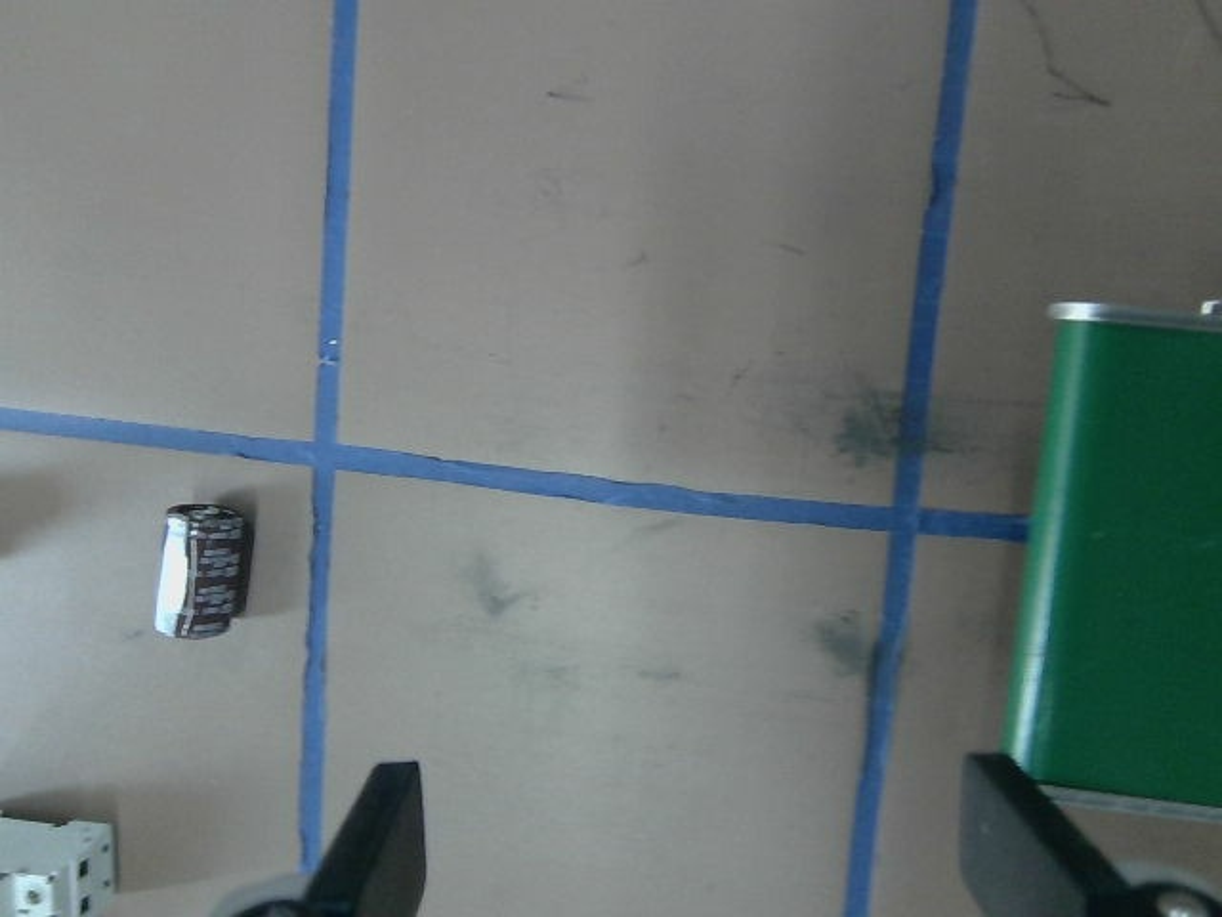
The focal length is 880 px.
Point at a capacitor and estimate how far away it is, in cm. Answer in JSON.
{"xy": [210, 539], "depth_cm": 36.0}
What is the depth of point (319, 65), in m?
0.359
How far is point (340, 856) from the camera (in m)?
0.116
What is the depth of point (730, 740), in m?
0.371
